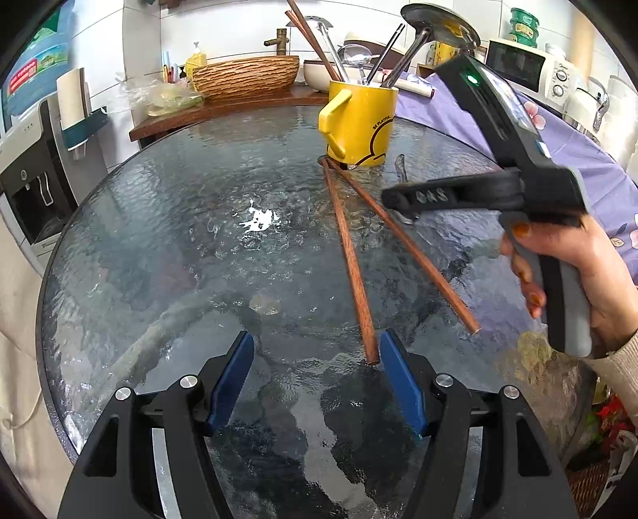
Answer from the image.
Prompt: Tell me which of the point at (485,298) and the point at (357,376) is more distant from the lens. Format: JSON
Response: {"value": "point at (485,298)"}

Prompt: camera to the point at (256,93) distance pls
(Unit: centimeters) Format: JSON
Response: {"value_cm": 60.8}

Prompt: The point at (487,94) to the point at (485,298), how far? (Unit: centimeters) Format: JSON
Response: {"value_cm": 14.5}

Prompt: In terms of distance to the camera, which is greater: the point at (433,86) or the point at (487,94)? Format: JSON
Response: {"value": "point at (433,86)"}

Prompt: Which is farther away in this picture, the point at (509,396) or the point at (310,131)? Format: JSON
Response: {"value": "point at (310,131)"}

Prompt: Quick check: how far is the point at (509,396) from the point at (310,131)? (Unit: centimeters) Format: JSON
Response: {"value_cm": 42.5}

